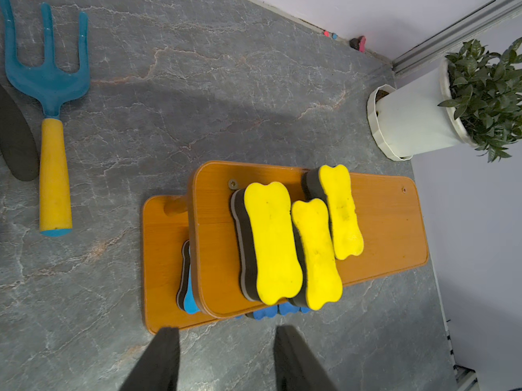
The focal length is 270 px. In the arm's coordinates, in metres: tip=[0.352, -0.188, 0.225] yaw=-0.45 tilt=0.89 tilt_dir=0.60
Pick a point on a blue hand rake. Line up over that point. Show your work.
Blue hand rake: pixel (53, 119)
Where the gripper would land: (113, 294)
Offset right in the picture ≈ -0.073 m
Offset up in the picture ≈ 0.150 m
Picture right, in the arm's axes = (cos(yaw), sin(yaw)) = (cos(-0.45), sin(-0.45)) = (0.900, -0.435)
Picture up, in the arm's axes = (-sin(yaw), cos(yaw)) = (0.435, 0.900)
Move = offset right × picture right + offset up × picture up = -0.073 × (0.900, -0.435) + 0.150 × (0.435, 0.900) = (0.000, 0.167) m
New position = tip + move = (0.352, -0.188) + (0.000, 0.167) = (0.352, -0.021) m
Length of the move = √(0.000² + 0.167²) = 0.167 m
Lined up before the move (within 0.02 m)? 0.167 ≥ 0.02, so no
